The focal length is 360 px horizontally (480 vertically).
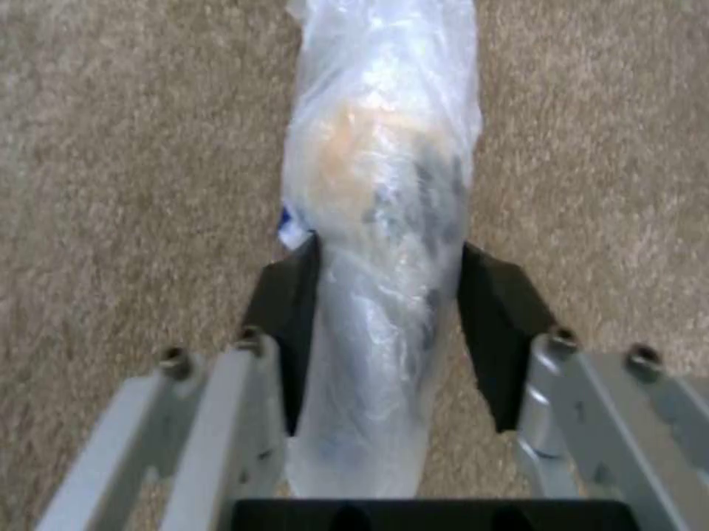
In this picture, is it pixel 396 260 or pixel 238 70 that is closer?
pixel 396 260

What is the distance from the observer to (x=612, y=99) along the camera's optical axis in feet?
0.602

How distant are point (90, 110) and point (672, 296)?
28.3 centimetres

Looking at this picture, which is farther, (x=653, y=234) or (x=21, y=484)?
(x=653, y=234)

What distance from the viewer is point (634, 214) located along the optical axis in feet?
0.591

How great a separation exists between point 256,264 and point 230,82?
0.063 m

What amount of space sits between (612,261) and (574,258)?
0.84 inches

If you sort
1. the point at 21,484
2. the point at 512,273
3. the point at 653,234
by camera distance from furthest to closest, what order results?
the point at 653,234
the point at 21,484
the point at 512,273

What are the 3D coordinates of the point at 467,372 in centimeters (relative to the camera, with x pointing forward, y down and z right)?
(16.4, 3.7, 5.2)

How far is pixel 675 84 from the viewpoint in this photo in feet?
0.619

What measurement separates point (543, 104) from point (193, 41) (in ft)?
0.553

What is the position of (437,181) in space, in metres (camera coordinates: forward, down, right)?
(0.116, -0.021, 0.027)

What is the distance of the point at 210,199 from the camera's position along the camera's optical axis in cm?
15.4

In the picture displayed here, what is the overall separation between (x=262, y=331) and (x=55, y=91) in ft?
0.454

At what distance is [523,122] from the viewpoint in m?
0.176

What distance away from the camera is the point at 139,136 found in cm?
15.2

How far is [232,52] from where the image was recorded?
6.29 inches

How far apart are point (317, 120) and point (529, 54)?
12.2 cm

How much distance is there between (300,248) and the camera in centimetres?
11.6

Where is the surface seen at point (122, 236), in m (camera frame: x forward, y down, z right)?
(0.148, -0.009, -0.096)

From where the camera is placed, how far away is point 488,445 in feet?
0.532

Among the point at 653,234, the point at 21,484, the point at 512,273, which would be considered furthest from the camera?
the point at 653,234

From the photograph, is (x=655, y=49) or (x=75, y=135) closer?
(x=75, y=135)
